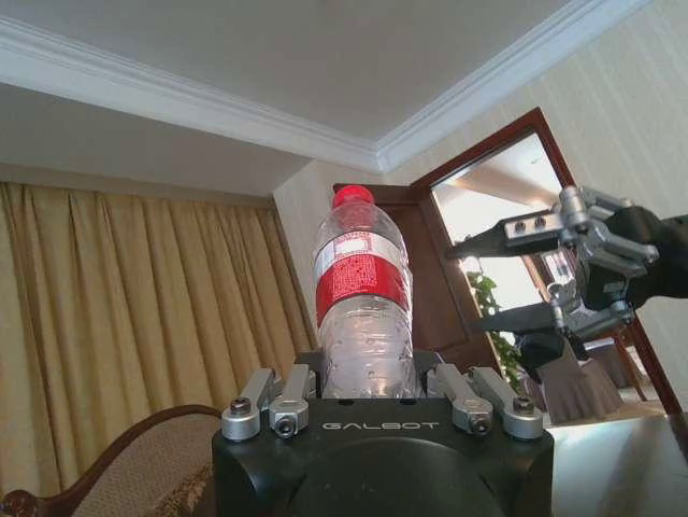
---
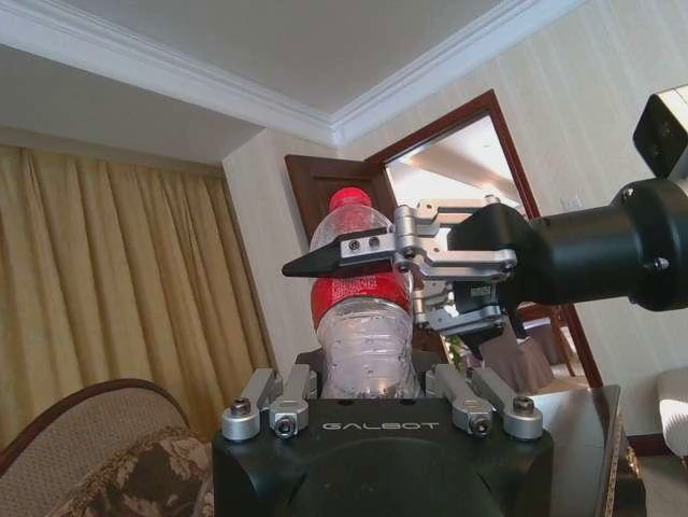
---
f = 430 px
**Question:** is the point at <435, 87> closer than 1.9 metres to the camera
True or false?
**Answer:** False.

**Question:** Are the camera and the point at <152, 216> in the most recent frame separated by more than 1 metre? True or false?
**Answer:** True.

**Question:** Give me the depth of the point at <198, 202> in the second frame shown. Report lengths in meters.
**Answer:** Roughly 2.96 metres.

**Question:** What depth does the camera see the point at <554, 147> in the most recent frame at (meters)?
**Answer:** Maybe 2.23 metres.

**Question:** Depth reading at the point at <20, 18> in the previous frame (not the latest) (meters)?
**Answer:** 1.48 metres, roughly.

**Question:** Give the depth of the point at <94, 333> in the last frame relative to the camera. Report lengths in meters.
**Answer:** Estimated at 2.14 metres.

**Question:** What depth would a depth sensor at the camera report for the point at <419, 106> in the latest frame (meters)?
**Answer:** Depth: 2.66 metres.

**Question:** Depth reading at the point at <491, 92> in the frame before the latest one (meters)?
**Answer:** Its depth is about 2.55 metres.

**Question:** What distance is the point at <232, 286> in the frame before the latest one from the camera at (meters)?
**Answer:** 2.77 metres or so.

